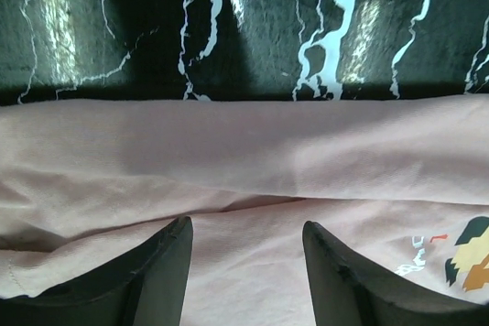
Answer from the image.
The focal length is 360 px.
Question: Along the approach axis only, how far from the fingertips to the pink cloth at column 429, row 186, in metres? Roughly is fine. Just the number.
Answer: 0.03

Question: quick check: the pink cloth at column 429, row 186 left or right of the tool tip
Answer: right

